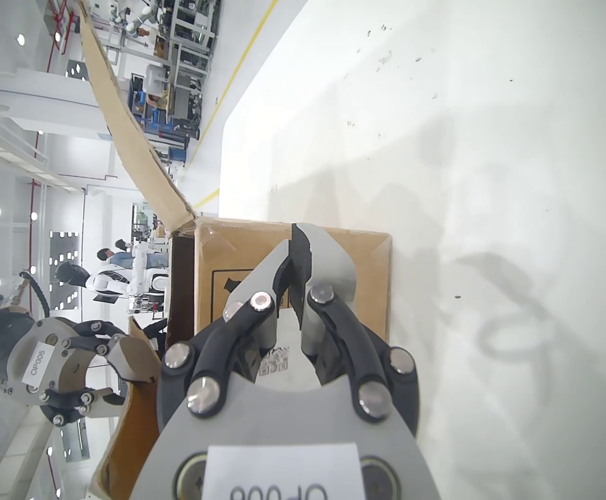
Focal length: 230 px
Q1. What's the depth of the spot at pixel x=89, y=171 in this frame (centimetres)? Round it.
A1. I'd say 552cm.

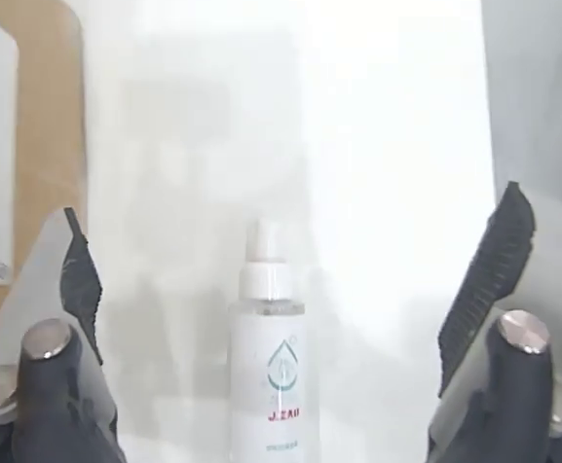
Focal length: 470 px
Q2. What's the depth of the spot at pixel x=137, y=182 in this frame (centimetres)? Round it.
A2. I'd say 29cm.

